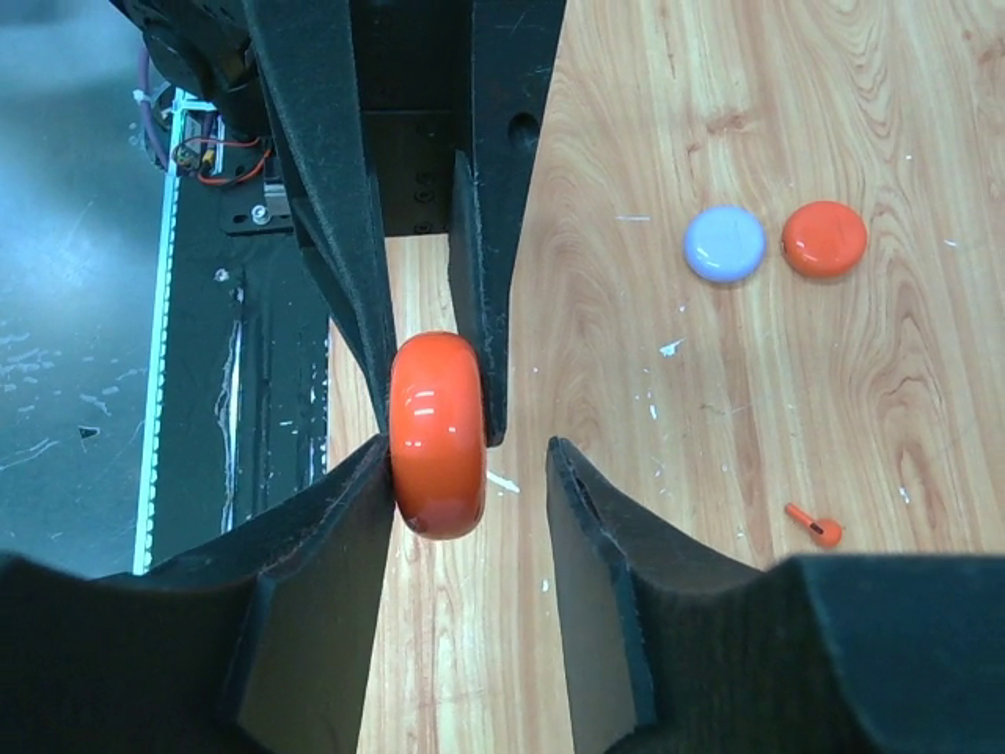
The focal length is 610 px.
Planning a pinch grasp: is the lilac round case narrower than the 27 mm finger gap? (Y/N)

N

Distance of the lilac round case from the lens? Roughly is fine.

Around 383 mm.

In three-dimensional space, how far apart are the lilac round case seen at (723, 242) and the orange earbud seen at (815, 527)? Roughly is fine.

My estimate is 178 mm.

